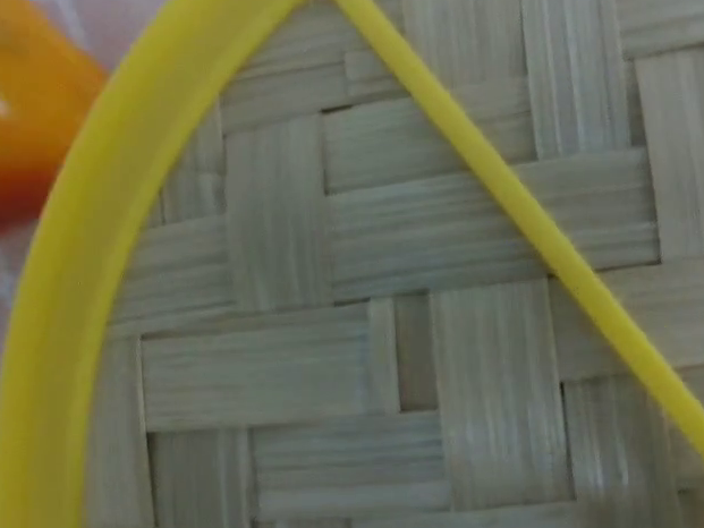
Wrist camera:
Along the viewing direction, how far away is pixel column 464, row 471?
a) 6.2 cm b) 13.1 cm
b)
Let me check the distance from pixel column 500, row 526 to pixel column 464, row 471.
0.8 cm
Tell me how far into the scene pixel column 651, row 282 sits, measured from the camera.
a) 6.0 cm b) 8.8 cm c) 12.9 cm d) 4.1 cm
c)
